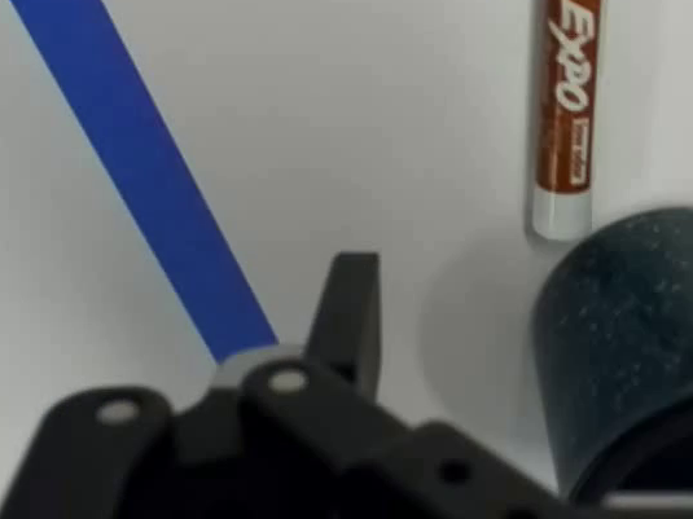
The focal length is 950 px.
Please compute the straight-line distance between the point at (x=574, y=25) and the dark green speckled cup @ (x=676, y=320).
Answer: 3 inches
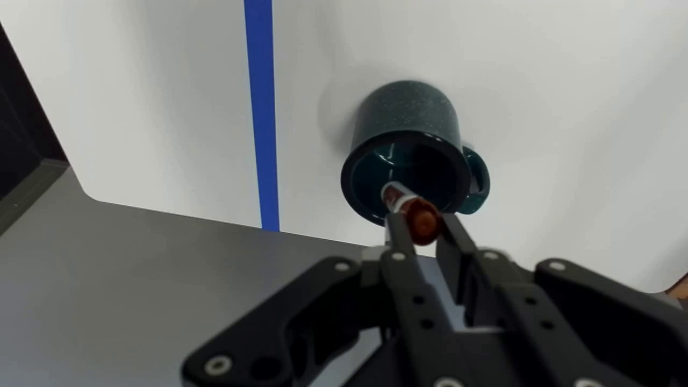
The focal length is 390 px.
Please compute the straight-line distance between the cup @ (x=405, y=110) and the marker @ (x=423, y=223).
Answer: 6 inches
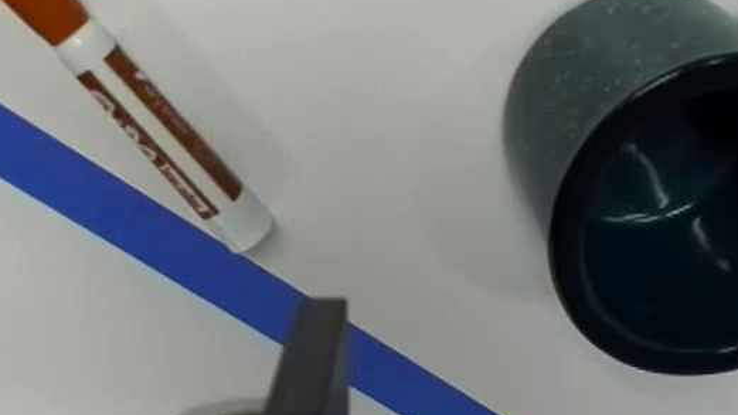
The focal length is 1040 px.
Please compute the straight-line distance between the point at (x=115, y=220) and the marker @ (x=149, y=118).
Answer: 2 inches
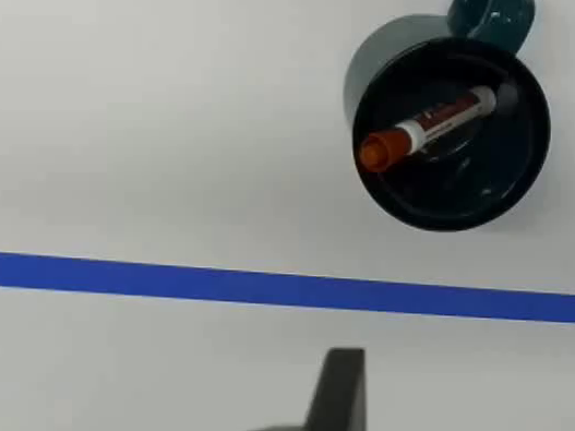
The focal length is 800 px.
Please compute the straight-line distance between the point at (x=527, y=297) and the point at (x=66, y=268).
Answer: 12 inches
